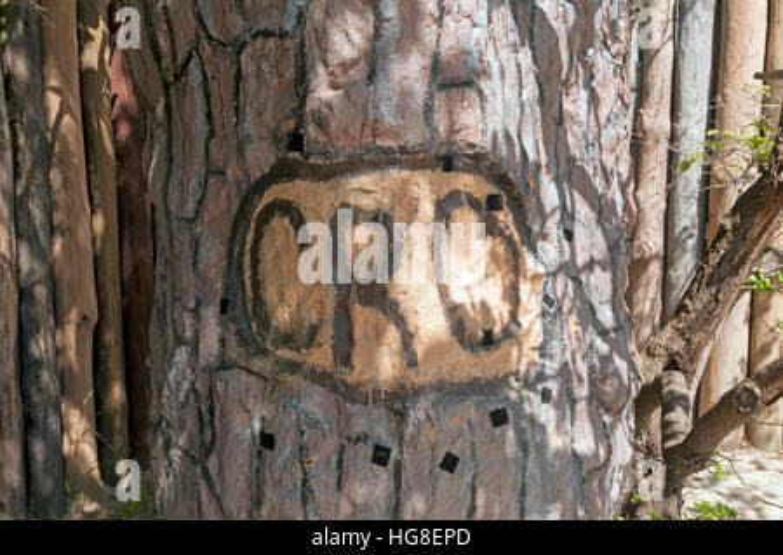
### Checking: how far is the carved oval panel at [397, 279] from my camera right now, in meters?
2.77 meters

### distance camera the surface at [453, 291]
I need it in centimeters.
280 centimeters

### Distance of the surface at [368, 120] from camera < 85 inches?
no

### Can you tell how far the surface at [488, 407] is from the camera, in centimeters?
283 centimeters

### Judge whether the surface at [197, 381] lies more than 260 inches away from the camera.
no

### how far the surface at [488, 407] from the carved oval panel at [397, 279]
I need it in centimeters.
36 centimeters

